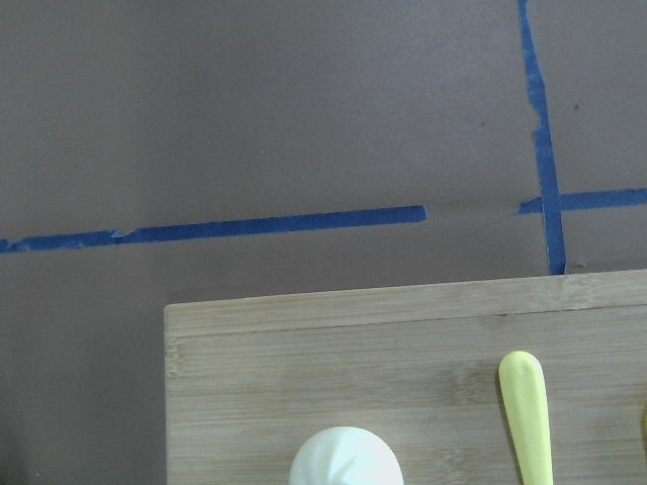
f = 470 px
How far does the spot at <593, 132> lie from the point of view of this shot? Answer in a sentence.
Answer: In camera coordinates, the spot at <593, 132> has a depth of 0.278 m.
Need depth of the spot at <322, 400> from the camera. Answer in a sentence.
Answer: The spot at <322, 400> has a depth from the camera of 0.260 m.
What is the distance between the spot at <322, 400> and the spot at <130, 269>, measured point to point? Answer in a sentence.
Answer: A string stretched from the spot at <322, 400> to the spot at <130, 269> would measure 0.149 m.
How far is the spot at <4, 120> to the spot at <244, 80>? Answer in a sentence.
Answer: The distance separating the spot at <4, 120> and the spot at <244, 80> is roughly 0.174 m.
The spot at <4, 120> closer than 0.2 m to the lens?
Answer: No.
distance from camera to the spot at <57, 433>? Answer in a sentence.
Answer: Measured from the camera, the spot at <57, 433> is 0.294 m away.
Depth estimate for the spot at <130, 269>, please. Answer in a sentence.
Answer: Seen from the camera, the spot at <130, 269> lies at a depth of 0.302 m.
What distance is there between the spot at <57, 433> and the spot at <135, 367>? Answer in a sentence.
Answer: The direct distance between the spot at <57, 433> and the spot at <135, 367> works out to 0.066 m.
